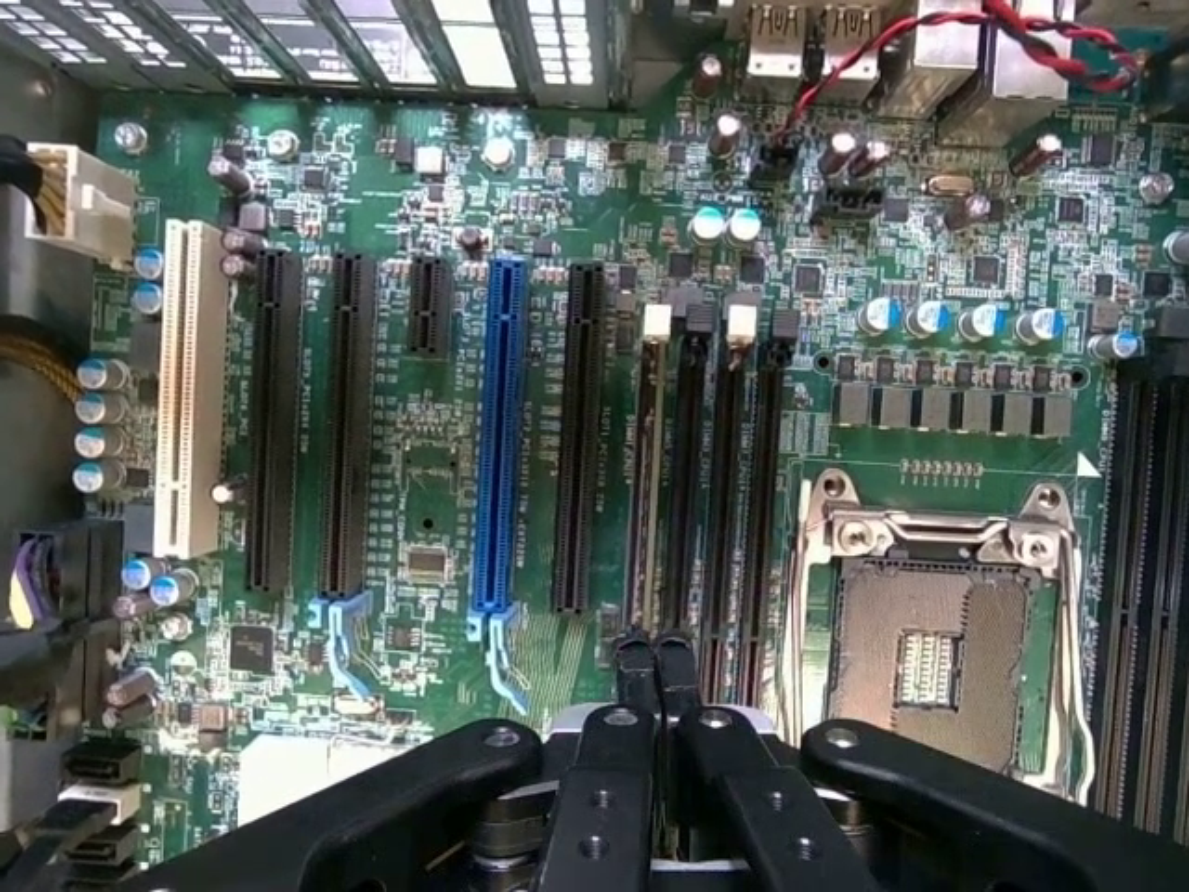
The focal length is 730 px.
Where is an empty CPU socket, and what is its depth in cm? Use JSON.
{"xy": [929, 651], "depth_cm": 19.0}
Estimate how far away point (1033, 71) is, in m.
0.16
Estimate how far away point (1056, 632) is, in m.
0.19
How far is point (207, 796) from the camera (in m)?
0.20
